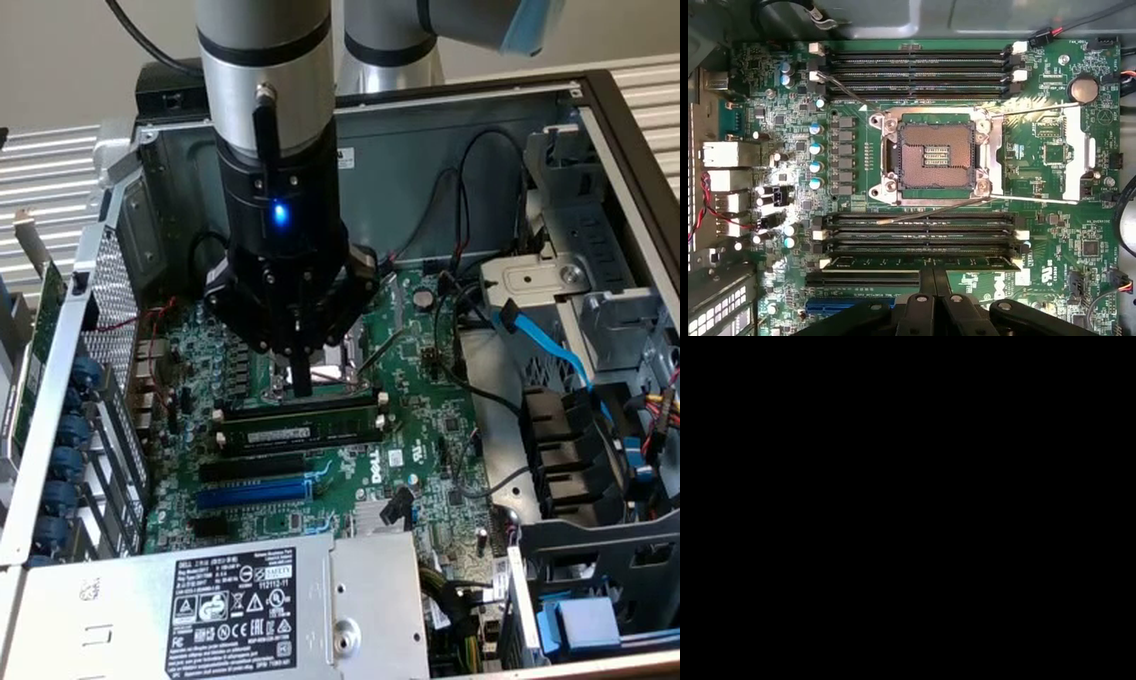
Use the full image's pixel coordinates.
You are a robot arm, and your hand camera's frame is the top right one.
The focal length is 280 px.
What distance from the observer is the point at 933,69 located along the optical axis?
0.210m

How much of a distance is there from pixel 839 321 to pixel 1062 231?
189 millimetres

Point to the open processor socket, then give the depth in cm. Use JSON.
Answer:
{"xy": [930, 155], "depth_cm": 21.3}

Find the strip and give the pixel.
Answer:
[919,264]

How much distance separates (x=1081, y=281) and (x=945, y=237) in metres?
0.109

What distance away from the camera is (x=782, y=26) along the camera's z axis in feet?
0.638

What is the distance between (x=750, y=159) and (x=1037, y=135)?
8.63 inches

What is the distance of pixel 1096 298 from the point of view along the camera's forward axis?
213 mm

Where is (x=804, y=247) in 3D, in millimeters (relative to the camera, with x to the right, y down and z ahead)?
(-85, 60, 217)

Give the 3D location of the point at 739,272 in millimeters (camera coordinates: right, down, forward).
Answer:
(-130, 77, 207)

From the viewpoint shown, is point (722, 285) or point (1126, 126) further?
point (1126, 126)

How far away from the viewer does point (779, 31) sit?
7.91 inches

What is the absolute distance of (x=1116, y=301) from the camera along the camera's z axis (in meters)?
0.215

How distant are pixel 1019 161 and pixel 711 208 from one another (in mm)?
231

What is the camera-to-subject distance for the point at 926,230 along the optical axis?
0.212m

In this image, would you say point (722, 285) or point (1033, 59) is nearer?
point (722, 285)

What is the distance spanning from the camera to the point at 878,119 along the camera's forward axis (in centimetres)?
21.7

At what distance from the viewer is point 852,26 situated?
0.204m
